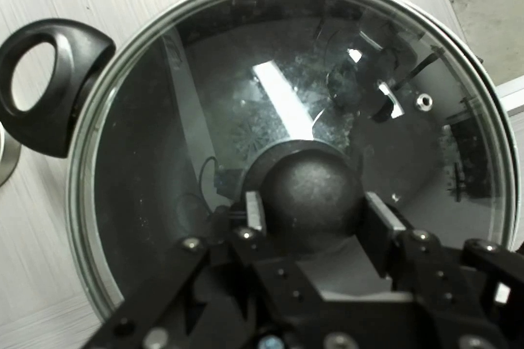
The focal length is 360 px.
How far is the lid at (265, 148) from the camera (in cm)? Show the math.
Actual size ≈ 24.8 cm
Edge pixels: (71, 165), (506, 129)
Apparent size = √((506 − 71)² + (165 − 129)²) = 436 px
Depth = focal length × actual size ÷ apparent size = 360 × 24.8 ÷ 436 = 20.5 cm
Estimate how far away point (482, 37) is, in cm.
119.3
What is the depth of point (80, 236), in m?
0.200
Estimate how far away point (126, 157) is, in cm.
20.8
